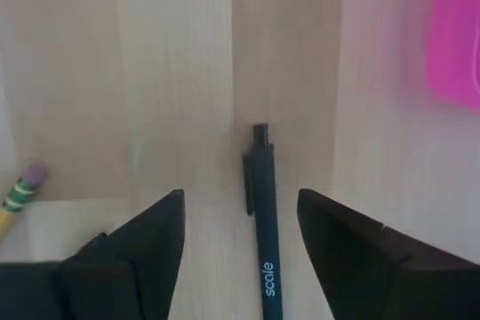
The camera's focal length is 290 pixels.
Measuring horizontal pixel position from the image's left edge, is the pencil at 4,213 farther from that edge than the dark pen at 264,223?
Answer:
no
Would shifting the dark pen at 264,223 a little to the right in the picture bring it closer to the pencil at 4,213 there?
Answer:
no
